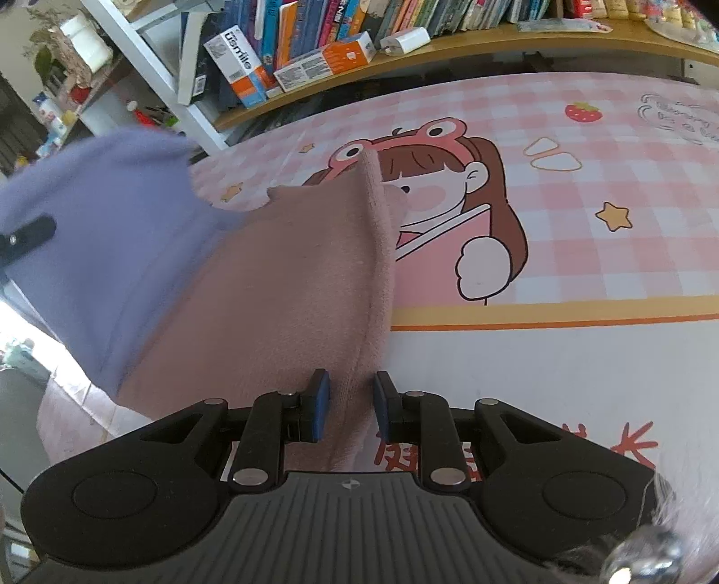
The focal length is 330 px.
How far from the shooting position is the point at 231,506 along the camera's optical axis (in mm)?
47

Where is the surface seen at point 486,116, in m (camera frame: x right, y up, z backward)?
(0.129, 0.170, -0.260)

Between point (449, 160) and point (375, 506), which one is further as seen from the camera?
point (449, 160)

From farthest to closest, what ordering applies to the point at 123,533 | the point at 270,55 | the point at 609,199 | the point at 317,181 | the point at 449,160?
the point at 270,55 > the point at 317,181 > the point at 449,160 > the point at 609,199 > the point at 123,533

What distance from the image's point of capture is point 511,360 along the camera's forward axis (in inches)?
5.68

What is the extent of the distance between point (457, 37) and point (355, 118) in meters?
0.185

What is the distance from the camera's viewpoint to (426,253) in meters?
0.203

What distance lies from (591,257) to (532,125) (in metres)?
0.149

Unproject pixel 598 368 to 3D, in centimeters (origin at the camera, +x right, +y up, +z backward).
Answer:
(11.5, -3.2, -12.1)

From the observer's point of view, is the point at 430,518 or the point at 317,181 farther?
the point at 317,181

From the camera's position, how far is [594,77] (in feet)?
0.754

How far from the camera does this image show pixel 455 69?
0.493 meters

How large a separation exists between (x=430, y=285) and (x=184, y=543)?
174 mm

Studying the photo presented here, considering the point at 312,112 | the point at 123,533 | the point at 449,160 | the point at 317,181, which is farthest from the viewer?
the point at 312,112

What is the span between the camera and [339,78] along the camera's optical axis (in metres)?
0.391

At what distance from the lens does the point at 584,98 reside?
0.219 m

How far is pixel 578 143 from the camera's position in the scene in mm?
195

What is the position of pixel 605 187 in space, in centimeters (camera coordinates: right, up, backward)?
(17.2, 7.5, -16.6)

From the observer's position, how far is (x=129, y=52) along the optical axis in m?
0.352

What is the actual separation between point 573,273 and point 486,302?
53 millimetres

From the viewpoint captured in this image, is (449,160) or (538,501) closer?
(538,501)

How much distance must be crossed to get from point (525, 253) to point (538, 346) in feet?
0.189

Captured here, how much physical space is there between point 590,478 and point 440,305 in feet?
0.447
